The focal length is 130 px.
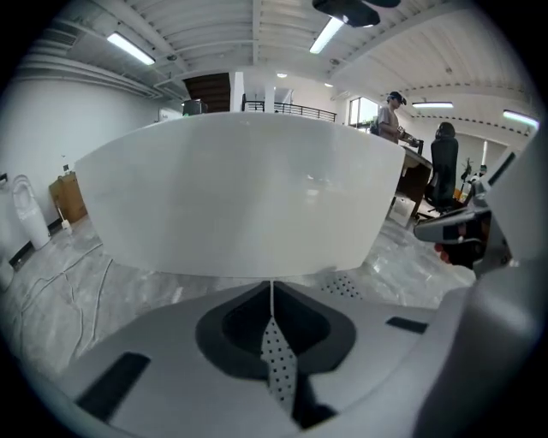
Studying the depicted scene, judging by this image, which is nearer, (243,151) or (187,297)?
(243,151)

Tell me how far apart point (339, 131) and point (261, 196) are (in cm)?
27.9

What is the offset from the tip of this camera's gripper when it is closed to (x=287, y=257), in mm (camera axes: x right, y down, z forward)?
(44, 91, 362)

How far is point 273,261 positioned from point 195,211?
318 mm

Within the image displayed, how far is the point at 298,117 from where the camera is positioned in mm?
264

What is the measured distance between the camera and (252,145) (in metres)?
0.287

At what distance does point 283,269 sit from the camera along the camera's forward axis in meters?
0.500

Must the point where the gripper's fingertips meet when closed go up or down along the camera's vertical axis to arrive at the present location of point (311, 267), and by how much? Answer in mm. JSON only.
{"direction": "down", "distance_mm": 147}

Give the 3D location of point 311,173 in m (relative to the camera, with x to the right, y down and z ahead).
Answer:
(0.103, -0.126, 0.335)

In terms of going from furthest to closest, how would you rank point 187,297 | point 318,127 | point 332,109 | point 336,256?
1. point 332,109
2. point 336,256
3. point 187,297
4. point 318,127

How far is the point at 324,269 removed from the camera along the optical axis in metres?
0.527

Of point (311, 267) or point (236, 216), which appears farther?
point (311, 267)

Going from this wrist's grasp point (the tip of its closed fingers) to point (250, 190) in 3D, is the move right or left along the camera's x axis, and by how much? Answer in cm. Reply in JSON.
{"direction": "left", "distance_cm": 7.0}

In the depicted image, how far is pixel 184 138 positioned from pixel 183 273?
1.698ft

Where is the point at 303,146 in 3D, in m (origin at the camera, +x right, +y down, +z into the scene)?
(0.076, -0.185, 0.300)

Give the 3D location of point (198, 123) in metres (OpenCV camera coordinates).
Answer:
(-0.182, -0.233, 0.246)

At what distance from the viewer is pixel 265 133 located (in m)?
0.277

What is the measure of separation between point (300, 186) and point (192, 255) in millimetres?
448

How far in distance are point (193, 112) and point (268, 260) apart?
3.987 m

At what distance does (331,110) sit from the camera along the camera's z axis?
6.347 meters

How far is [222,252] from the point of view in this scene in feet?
1.425

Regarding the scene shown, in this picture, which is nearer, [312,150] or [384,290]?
[312,150]

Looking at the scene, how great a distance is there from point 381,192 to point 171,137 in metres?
0.678

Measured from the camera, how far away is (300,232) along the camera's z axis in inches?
16.62

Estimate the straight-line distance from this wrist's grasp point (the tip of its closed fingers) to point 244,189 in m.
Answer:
0.278

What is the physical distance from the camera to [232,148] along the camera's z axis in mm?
286

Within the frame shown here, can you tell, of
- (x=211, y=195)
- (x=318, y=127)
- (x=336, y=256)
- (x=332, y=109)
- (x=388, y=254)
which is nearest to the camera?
(x=318, y=127)
